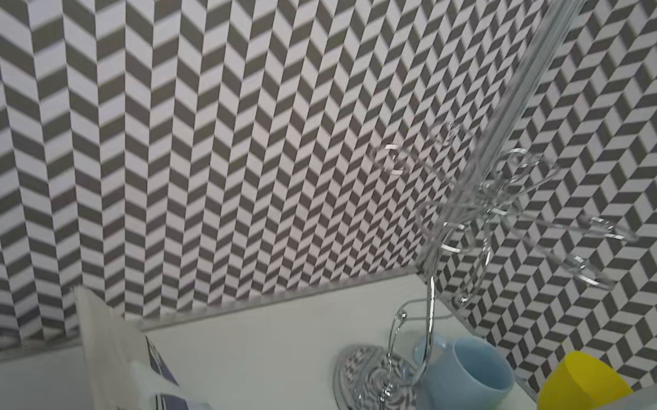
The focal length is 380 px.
1. Give me the range from the camera to the yellow cup seen at <578, 386>.
1: 47.5 cm 2: 24.3 cm
1
2. Roughly how far is the yellow cup seen at <578, 386> from point <108, 162> in the actual scene?
1: 117.3 cm 2: 58.8 cm
2
3. Measure the straight-line distance from point <0, 362> to point <307, 394>.
1: 86.1 cm 2: 184.6 cm 3: 18.7 cm 4: 40.2 cm
4
4. How far off is point <414, 193> from whoever took this picture?
1: 139.9 cm 2: 72.3 cm
2
5. Can you tell how far point <290, 396> is from the camera?
1: 111.8 cm 2: 240.3 cm 3: 24.2 cm 4: 52.0 cm
4
6. Point <0, 362> or point <592, 369>: which one is farther away from the camera?
1: point <0, 362> 2: point <592, 369>
2
7. Looking at this photo, is point <307, 394> farther from the camera than point <170, 166>?
1: Yes 2: No
1
